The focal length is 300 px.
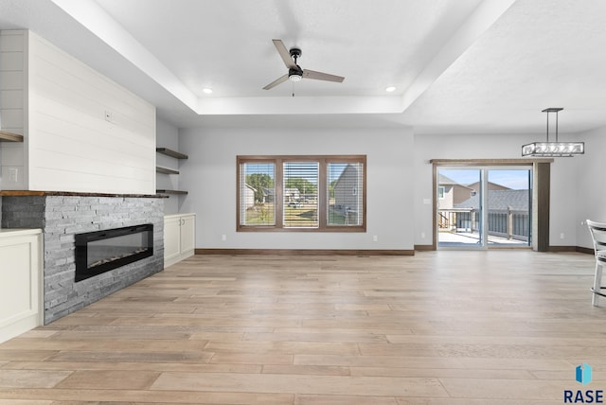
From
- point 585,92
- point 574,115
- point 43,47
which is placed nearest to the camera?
point 43,47

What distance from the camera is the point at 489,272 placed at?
15.8ft

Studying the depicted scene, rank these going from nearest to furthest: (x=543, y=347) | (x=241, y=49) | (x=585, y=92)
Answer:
1. (x=543, y=347)
2. (x=241, y=49)
3. (x=585, y=92)

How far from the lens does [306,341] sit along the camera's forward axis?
8.04ft

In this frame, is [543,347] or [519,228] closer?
[543,347]

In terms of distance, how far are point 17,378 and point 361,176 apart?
5720mm

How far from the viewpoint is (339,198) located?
6.53 m

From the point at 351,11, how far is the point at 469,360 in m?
3.14

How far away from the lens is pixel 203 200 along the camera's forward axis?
643cm

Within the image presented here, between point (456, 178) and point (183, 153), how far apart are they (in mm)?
6259

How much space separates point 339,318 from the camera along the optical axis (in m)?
2.93

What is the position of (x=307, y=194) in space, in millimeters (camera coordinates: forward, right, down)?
(6543, 92, -174)

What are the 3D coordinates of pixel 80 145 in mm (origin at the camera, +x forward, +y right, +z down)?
(3426, -2517, -647)

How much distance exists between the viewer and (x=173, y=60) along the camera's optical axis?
13.0 ft

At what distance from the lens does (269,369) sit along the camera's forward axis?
6.70ft

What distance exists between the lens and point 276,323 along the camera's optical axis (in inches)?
111

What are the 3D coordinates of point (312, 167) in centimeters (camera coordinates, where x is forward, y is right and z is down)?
(652, 21, -74)

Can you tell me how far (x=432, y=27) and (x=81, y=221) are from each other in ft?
14.0

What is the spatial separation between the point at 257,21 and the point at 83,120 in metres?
2.26

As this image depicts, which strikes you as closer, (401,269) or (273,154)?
(401,269)

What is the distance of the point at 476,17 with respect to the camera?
2.88 meters

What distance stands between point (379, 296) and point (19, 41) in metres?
4.45

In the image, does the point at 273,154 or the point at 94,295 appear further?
the point at 273,154
